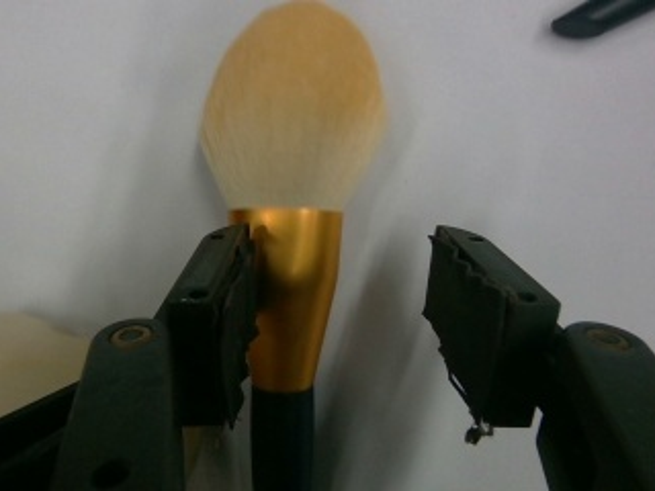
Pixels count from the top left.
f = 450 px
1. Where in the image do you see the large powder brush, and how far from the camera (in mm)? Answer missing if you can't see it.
(x=293, y=101), 89 mm
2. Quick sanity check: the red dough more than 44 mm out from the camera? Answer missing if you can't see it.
missing
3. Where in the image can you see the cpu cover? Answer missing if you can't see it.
missing
